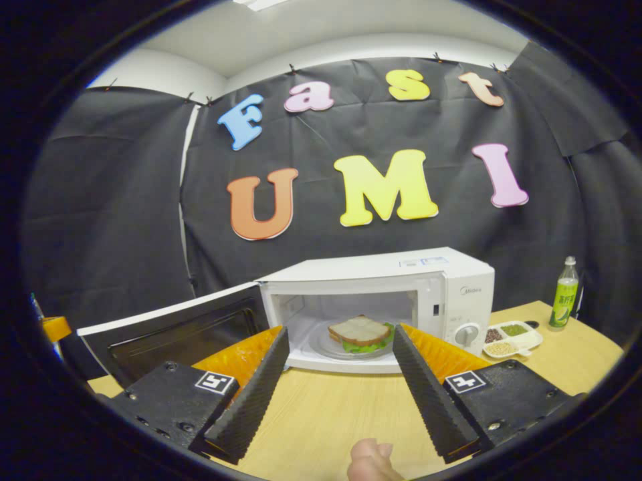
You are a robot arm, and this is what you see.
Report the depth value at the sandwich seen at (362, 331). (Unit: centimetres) About 43.8 centimetres
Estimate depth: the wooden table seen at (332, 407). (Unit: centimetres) About 26.9 centimetres
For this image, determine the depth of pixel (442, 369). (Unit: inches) About 2.9 inches
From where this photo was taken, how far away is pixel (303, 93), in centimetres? About 82.7 centimetres
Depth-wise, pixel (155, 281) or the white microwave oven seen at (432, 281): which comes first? The white microwave oven seen at (432, 281)
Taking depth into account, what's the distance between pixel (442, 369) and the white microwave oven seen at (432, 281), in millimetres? About 256 millimetres
